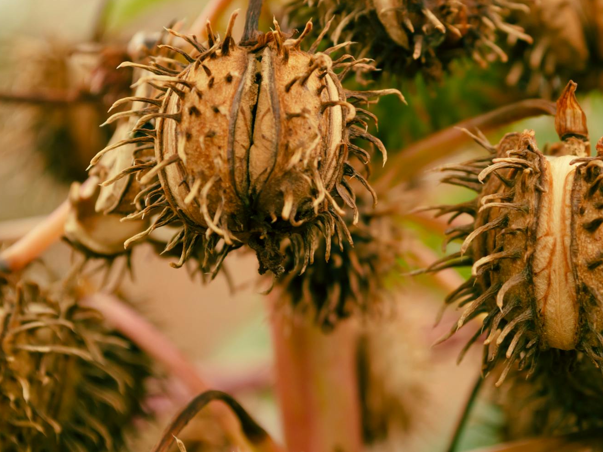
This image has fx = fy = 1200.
- the reddish plant stem at (163, 354) depth (from camera): 12.1 centimetres
- depth reading for the spiky bur at (580, 246): 9.2 centimetres
